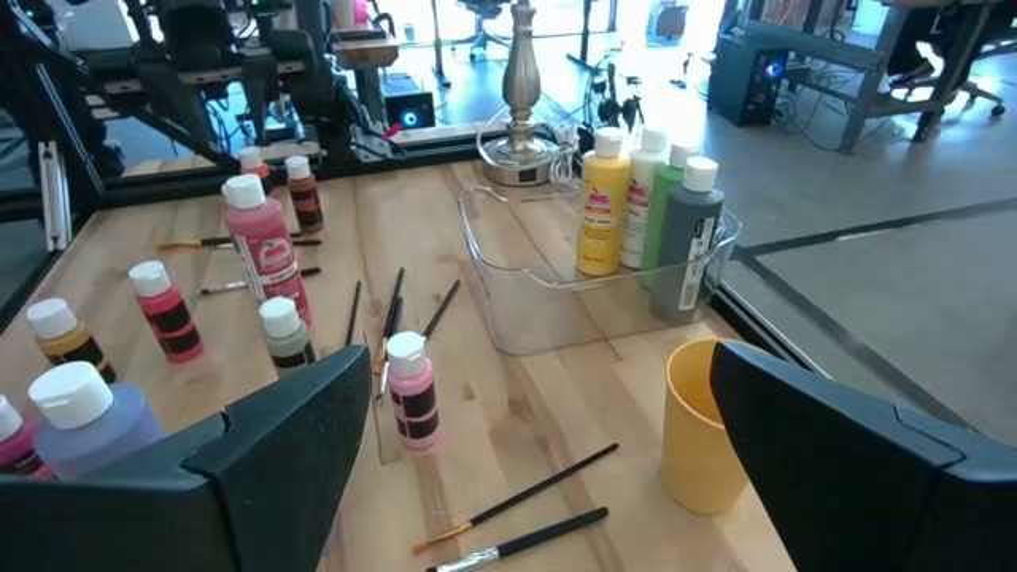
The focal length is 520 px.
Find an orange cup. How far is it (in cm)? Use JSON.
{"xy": [704, 475], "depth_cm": 33.5}
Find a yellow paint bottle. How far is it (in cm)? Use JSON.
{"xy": [606, 166], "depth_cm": 51.8}
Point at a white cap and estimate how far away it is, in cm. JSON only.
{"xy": [69, 391], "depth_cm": 24.7}
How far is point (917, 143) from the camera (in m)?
3.121
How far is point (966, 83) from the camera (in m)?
3.346
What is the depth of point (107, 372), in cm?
44.9
